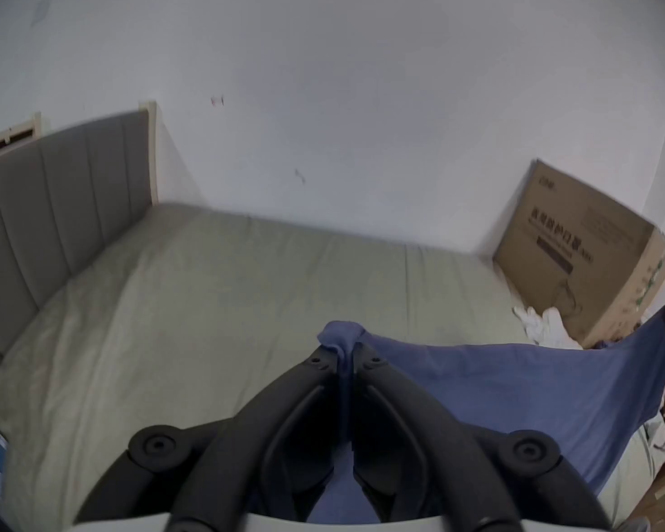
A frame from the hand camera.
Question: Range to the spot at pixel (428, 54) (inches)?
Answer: 23.8 inches

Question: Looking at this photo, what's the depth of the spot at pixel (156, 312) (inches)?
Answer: 18.9 inches

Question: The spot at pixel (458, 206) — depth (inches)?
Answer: 36.7 inches

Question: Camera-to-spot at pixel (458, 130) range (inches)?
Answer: 29.8 inches

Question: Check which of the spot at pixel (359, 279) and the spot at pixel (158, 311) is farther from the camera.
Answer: The spot at pixel (359, 279)

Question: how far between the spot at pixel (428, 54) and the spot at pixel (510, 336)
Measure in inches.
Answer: 36.9 inches

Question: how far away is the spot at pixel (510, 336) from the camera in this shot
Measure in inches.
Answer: 24.9 inches

